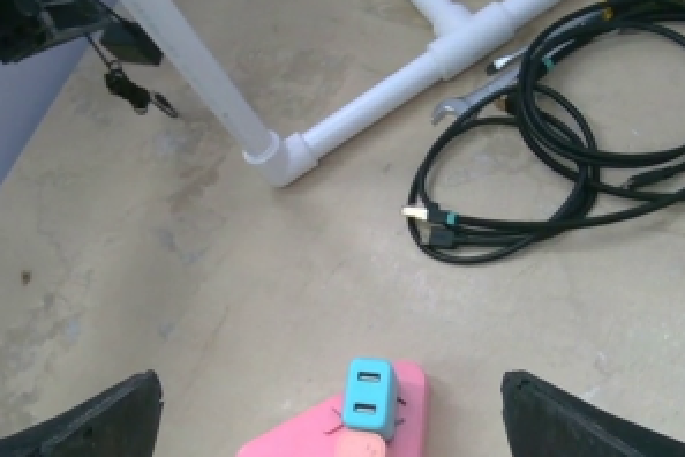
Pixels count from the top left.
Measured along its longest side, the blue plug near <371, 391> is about 40 millimeters.
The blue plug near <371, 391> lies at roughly 328 millimeters from the camera.
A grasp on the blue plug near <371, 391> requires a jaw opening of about 29 millimeters.
